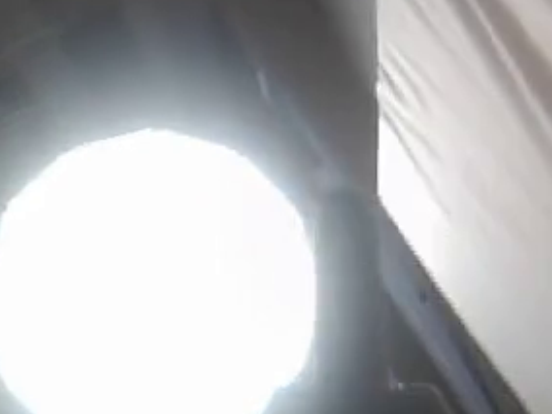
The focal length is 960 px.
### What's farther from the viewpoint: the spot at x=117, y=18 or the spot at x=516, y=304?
spot at x=117, y=18

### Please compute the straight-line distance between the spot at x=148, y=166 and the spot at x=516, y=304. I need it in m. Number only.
1.32

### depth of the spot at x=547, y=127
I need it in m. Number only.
1.05

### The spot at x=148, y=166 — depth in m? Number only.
2.71

